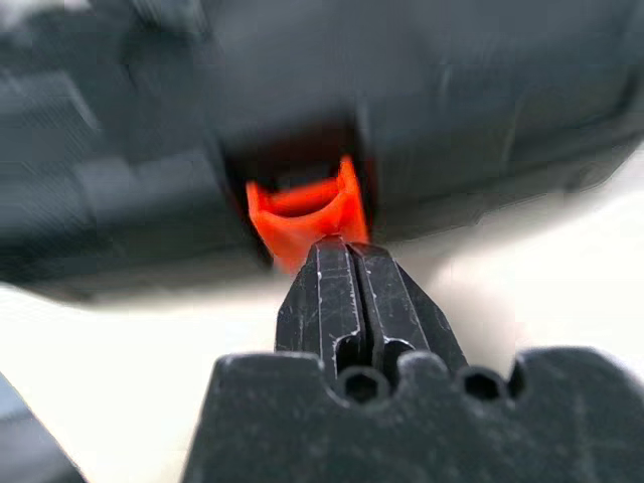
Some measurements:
Which is the more faraway one, point (132, 366) or the orange latch seen at (301, 212)? Return JSON.

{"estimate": "point (132, 366)"}

Find the depth of point (406, 278). Measure in centimeters. Roughly is fine. Return JSON.

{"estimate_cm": 8}

what's the real distance point (539, 266) to the orange latch seen at (301, 212)
Measure in centimeters. Roughly is fine. Return JSON.

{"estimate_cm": 8}

What's the distance from my viewpoint to point (614, 321) (centimeters)? Roughly is fine. Return JSON.

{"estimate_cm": 11}

For the log: distance between point (487, 299) and point (614, 321) (centimeters)? Roughly is fine. Return JSON.

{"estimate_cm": 3}

Estimate how far from the lens point (326, 143) is. Measure in centimeters. Roughly is fine. Return JSON.

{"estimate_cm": 9}

